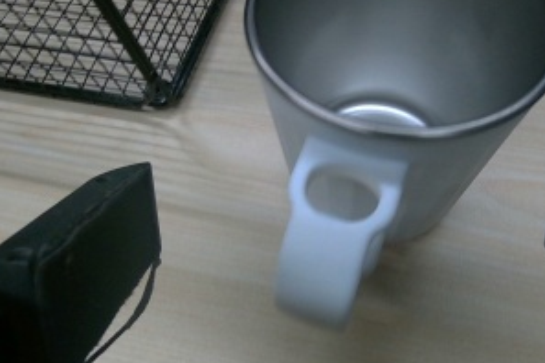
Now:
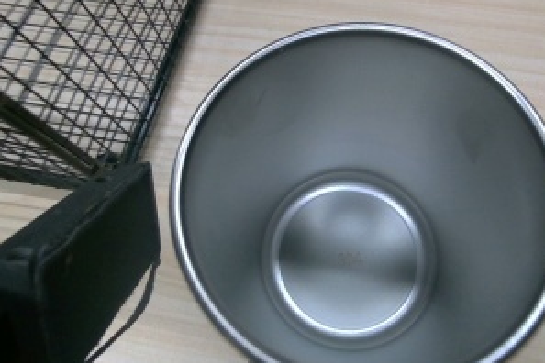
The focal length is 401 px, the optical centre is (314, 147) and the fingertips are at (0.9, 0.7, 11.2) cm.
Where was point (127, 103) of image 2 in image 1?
[182, 28]
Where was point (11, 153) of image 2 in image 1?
[80, 69]
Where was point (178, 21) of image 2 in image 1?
out of view
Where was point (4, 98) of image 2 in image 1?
out of view
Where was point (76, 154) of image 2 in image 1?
[141, 56]
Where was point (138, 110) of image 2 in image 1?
[190, 37]
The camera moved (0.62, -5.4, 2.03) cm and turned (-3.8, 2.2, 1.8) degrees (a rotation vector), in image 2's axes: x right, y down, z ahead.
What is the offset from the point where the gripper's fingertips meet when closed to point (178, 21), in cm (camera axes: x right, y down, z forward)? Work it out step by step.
Same point in image 1: out of view, so can't triangulate
Depth ~ 23.7 cm
Right of the camera ~ -8.1 cm
Down from the camera ~ -7.6 cm
Offset = (right, down, depth) - fingertips = (-8.1, -7.6, 23.7) - (0.9, 0.7, 11.2) = (-9.0, -8.3, 12.5) cm
If I closed now, would that point be between the fingertips? no
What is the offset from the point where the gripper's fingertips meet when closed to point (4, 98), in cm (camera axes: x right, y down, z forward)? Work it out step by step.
Same point in image 1: out of view, so can't triangulate
Depth ~ 12.1 cm
Right of the camera = (x - centre x) * depth / focal length = (4 - 314) * 12.1 / 401 = -9.4 cm
Down from the camera = (y - centre y) * depth / focal length = (98 - 147) * 12.1 / 401 = -1.5 cm
Offset = (right, down, depth) - fingertips = (-9.4, -1.5, 12.1) - (0.9, 0.7, 11.2) = (-10.3, -2.2, 0.9) cm
If I closed now, would that point be between the fingertips? no
